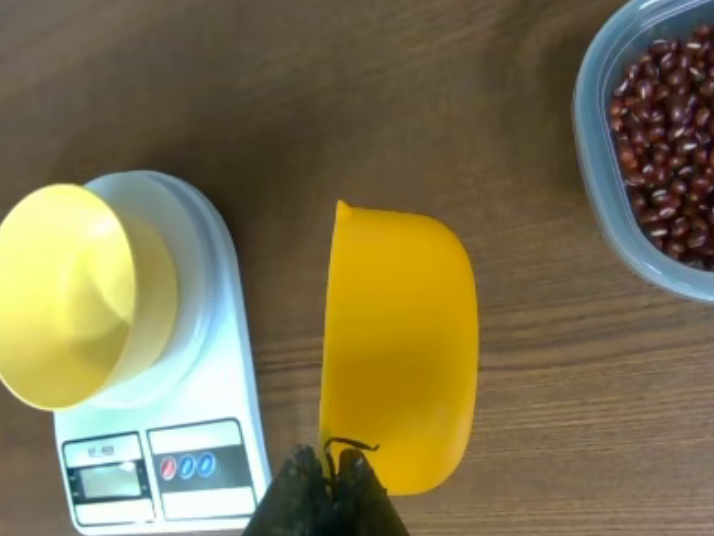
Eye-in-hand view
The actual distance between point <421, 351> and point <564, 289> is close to 20.3cm.
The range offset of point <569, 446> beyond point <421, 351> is 17.6cm.
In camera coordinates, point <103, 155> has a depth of 42.0cm.
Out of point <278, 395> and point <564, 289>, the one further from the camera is point <278, 395>.
